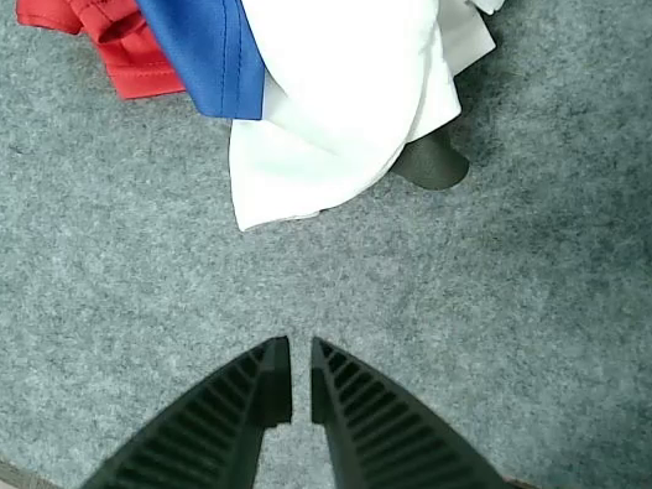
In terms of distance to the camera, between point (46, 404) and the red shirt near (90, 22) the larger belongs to point (46, 404).
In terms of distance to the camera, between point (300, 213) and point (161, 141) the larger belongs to point (161, 141).
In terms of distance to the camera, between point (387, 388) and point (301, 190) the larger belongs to point (301, 190).
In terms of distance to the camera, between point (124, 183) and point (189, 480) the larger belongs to point (124, 183).
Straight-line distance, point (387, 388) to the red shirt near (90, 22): 20.2 centimeters.
